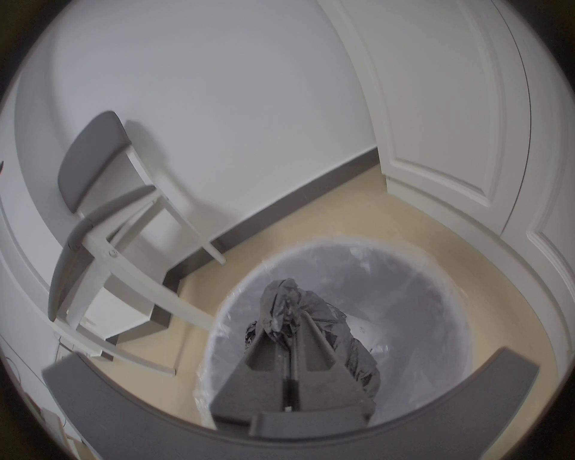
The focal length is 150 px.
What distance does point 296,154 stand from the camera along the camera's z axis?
1.871 ft

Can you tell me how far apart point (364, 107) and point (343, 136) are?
0.17m

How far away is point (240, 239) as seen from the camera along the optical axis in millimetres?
699

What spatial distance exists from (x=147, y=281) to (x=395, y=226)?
61.0 centimetres

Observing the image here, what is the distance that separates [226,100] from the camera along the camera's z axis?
406mm

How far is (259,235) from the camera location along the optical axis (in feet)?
2.26

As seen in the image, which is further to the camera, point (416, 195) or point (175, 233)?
point (175, 233)

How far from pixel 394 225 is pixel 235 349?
49.2cm

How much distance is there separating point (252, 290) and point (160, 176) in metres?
0.59

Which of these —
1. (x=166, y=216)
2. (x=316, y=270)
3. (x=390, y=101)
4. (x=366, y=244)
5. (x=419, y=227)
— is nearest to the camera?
(x=366, y=244)

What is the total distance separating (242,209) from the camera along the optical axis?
63.2 centimetres

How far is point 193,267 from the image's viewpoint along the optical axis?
70.2 cm

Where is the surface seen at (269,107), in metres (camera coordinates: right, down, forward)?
(-0.062, -0.429, 0.456)

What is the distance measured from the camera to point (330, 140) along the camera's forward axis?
56.9 cm

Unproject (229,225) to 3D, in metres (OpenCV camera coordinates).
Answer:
(-0.254, -0.022, 0.653)

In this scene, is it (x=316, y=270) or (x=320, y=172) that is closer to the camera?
(x=316, y=270)

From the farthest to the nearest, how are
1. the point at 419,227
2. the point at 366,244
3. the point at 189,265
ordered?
the point at 189,265 > the point at 419,227 > the point at 366,244

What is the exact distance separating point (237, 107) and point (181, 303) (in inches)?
23.22

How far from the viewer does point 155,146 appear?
1.338ft

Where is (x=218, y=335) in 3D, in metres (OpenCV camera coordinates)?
(-0.074, 0.113, 0.139)

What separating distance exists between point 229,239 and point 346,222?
0.50 meters

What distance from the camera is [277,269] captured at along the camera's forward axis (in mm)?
181

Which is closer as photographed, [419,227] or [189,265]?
[419,227]
